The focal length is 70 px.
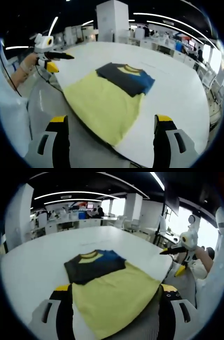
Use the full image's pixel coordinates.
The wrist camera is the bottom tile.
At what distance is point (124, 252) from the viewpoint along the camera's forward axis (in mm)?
549

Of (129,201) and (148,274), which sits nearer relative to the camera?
(148,274)

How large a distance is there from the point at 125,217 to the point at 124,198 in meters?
3.817

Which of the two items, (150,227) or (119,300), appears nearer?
(119,300)

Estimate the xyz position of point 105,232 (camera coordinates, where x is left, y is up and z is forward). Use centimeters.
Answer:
(11.9, 26.5, 91.2)

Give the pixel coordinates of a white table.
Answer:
[38,259]

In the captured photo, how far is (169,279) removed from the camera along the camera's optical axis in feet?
1.098

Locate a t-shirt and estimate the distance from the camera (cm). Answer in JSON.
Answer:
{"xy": [112, 300], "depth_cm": 22.9}

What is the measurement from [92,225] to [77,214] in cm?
67.9

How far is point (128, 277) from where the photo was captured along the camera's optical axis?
1.103 ft

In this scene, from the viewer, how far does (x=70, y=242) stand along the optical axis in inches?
22.53

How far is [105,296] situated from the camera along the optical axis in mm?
241

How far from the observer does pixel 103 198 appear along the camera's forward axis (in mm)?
5652

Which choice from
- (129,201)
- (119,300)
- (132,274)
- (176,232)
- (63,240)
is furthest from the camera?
(129,201)

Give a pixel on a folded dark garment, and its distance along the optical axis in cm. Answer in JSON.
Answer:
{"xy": [94, 266], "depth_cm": 37.1}

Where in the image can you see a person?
[204, 258]

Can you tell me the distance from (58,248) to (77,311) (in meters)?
0.503

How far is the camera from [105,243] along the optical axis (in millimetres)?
630

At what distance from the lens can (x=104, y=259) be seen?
431 mm

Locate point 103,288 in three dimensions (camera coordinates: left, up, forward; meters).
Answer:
(0.044, -0.137, 0.268)

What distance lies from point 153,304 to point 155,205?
17.304 ft
